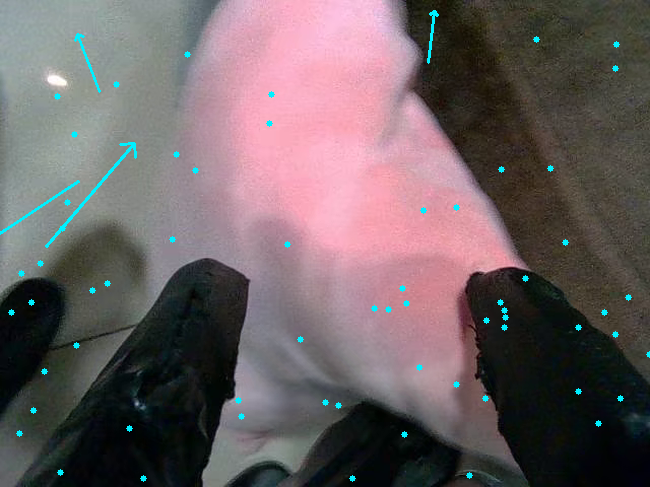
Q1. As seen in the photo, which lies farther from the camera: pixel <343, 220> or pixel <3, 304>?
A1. Pixel <3, 304>

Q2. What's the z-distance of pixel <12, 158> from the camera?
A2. 490 millimetres

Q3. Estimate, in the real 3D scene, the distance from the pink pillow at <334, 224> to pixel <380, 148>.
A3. 31 millimetres

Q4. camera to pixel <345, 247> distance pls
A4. 122 millimetres

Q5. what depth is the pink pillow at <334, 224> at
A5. 126 millimetres

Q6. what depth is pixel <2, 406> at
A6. 460 millimetres

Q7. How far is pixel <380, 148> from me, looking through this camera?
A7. 135 millimetres

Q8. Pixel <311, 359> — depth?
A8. 143 millimetres

